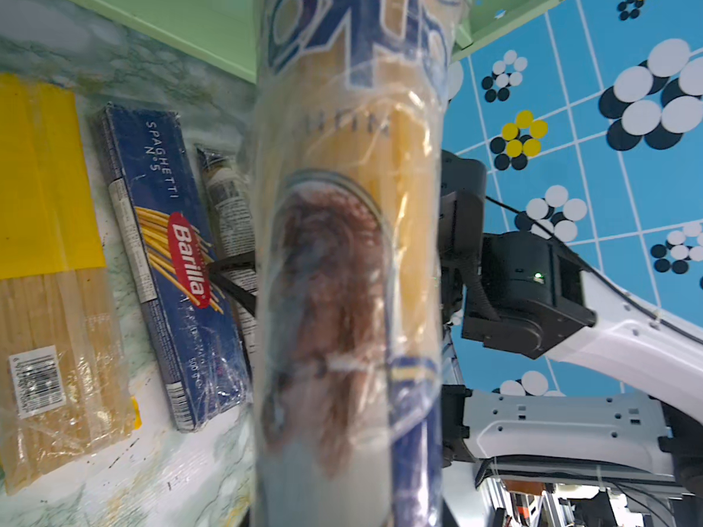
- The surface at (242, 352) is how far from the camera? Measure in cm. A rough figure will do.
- about 39cm
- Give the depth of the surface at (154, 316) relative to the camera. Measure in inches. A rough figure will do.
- about 13in
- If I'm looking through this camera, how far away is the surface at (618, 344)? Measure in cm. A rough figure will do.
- about 30cm
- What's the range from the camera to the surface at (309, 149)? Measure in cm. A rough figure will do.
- about 7cm
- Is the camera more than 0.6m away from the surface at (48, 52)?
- nope
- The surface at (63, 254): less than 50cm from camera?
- yep
